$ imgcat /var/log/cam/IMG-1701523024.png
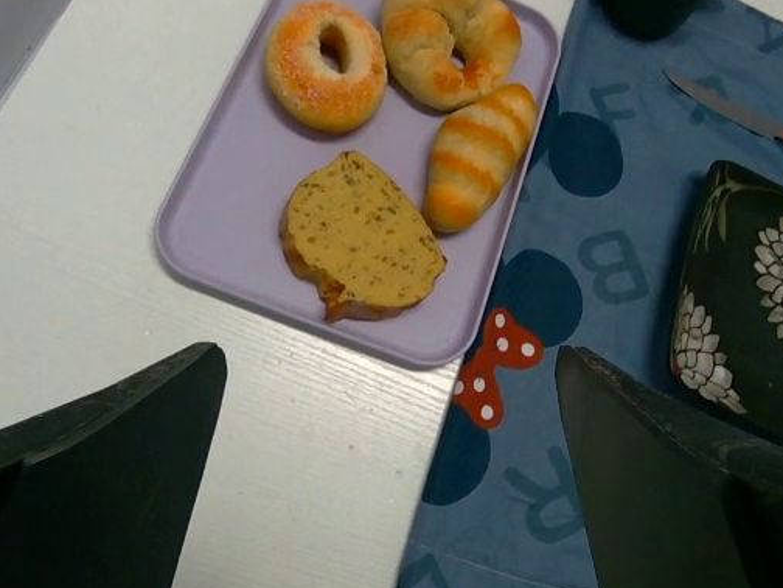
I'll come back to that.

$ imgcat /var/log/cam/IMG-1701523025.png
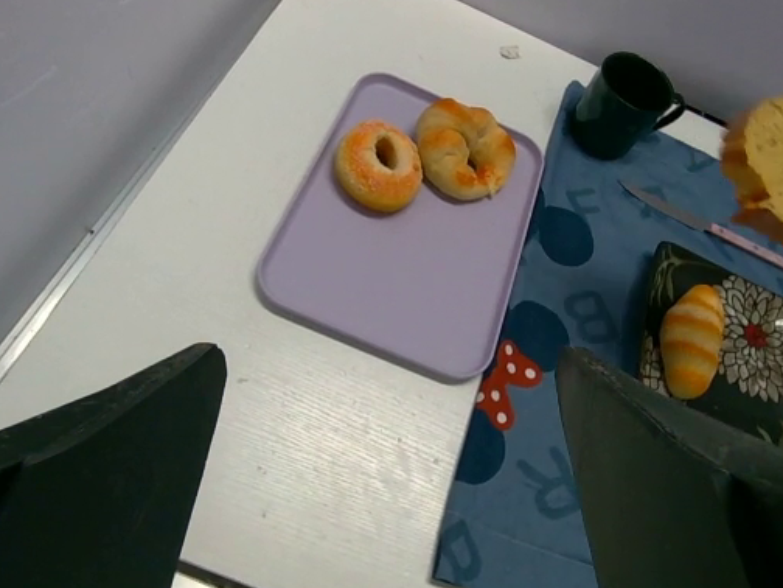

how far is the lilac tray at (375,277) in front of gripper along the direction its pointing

280 mm

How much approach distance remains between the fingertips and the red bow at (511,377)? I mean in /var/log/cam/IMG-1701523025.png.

205 mm

